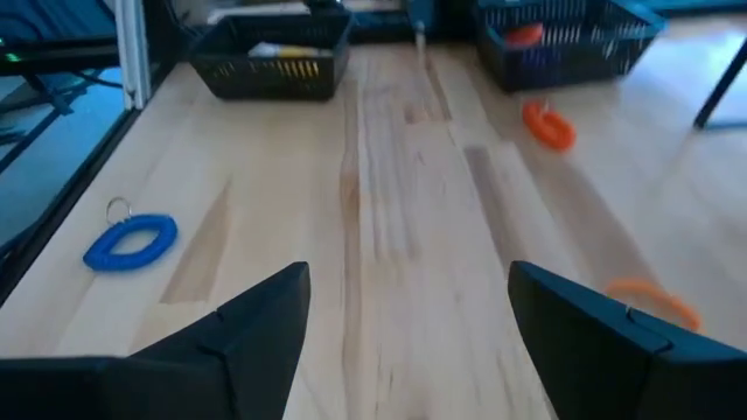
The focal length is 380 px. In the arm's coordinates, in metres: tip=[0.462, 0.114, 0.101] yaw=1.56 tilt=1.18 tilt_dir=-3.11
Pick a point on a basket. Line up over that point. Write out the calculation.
Basket: pixel (615, 39)
Spot straight below the gripper: (427, 409)
Offset right in the picture ≈ 0.196 m
Offset up in the picture ≈ 0.285 m
Picture right, in the arm's axes = (cos(yaw), sin(yaw)) = (cos(1.56), sin(1.56)) = (0.011, 1.000)
Picture up, in the arm's axes = (-sin(yaw), cos(yaw)) = (-1.000, 0.011)
Move = offset right * picture right + offset up * picture up = 0.196 * (0.011, 1.000) + 0.285 * (-1.000, 0.011) = (-0.283, 0.199) m
Goal = tip + move = (0.462, 0.114) + (-0.283, 0.199) = (0.179, 0.313) m
Distance to move = sqrt((-0.283)^2 + 0.199^2) = 0.346 m
Lined up already (within 0.02 m)? 0.346 >= 0.02, so no
